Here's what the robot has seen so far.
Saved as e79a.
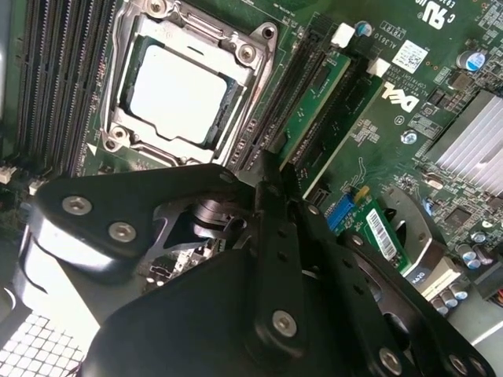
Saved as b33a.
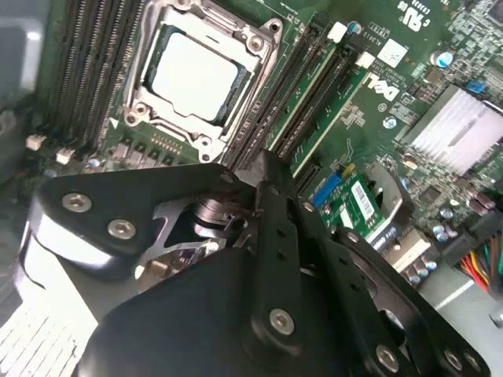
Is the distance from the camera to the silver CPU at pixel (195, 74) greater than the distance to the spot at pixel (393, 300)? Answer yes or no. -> Yes
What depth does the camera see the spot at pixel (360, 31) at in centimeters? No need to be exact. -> 17
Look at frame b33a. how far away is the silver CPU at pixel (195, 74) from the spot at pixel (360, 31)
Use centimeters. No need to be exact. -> 10
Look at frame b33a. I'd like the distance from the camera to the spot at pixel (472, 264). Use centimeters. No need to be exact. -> 22
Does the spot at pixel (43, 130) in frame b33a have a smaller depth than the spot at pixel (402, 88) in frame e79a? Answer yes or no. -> No
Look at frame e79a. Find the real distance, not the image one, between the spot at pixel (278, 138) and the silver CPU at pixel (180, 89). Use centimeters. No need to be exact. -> 6
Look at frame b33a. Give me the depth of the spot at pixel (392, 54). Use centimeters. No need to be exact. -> 18
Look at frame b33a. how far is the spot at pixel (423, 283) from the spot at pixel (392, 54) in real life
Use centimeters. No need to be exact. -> 19
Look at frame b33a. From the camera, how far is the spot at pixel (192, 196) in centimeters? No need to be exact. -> 10
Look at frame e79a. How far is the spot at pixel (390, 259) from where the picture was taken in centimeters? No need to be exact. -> 13
